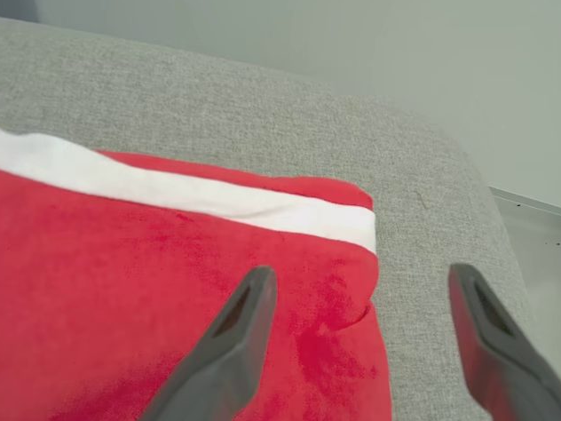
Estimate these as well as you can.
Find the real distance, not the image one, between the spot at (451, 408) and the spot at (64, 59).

around 9.8 inches

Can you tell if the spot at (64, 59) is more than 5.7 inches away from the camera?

yes

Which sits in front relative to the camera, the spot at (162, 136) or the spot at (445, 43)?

the spot at (162, 136)

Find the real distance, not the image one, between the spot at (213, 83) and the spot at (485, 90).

around 19.4 inches

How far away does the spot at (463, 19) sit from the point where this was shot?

around 20.8 inches

